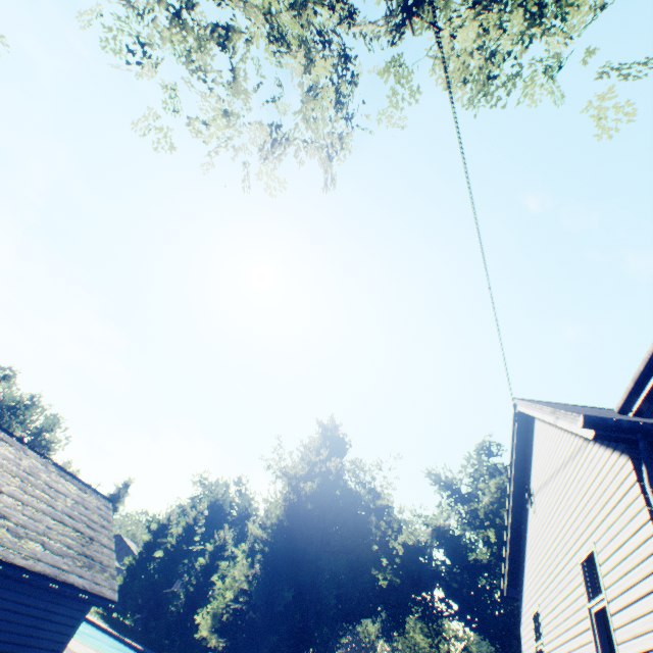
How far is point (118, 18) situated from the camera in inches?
318

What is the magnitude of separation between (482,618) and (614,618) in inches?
1788

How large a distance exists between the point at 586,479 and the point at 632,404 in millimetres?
2090

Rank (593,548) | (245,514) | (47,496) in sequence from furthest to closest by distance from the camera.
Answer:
1. (245,514)
2. (47,496)
3. (593,548)

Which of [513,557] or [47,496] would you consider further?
[513,557]

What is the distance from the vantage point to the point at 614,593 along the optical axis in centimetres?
496

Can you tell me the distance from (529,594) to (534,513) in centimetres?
250

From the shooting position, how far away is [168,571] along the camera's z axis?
40406 mm

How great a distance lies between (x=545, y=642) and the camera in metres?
8.12

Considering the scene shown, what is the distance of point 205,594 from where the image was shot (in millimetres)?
39031

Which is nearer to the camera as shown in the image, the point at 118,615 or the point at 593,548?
the point at 593,548

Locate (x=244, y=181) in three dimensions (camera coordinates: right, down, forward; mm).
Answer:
(-2547, -4509, 10125)

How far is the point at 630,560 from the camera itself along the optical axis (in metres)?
4.59

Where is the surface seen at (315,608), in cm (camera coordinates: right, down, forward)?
(-95, 2508, 2903)

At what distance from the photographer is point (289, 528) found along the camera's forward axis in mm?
30234

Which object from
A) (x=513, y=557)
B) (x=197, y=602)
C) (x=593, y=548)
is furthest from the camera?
(x=197, y=602)

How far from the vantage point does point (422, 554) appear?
4653 cm

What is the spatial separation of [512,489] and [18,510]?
14.6m

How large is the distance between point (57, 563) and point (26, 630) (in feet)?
4.43

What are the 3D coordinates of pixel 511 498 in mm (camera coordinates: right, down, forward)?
(6403, 5944, 11289)

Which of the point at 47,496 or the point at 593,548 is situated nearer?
the point at 593,548

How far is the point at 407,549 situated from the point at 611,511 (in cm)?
4974

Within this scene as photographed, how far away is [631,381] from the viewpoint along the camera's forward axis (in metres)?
6.65
